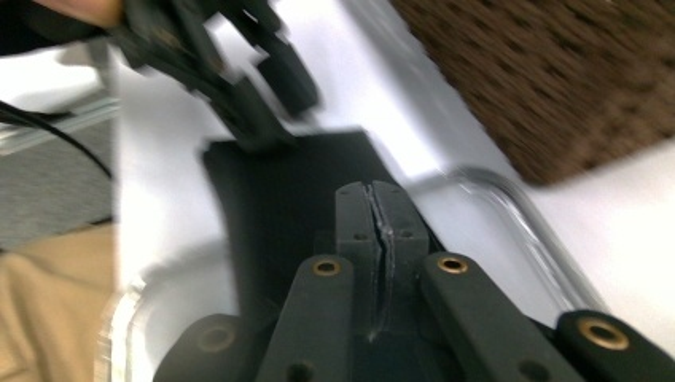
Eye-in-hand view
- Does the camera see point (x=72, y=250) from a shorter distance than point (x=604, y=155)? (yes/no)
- no
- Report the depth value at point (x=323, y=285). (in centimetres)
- approximately 6 cm
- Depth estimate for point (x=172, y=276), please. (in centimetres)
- approximately 16 cm
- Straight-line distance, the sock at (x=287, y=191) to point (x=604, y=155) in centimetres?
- approximately 15 cm
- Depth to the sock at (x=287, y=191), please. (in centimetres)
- approximately 16 cm
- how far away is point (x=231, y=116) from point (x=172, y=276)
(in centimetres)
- approximately 8 cm
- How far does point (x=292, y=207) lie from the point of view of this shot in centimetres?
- approximately 16 cm
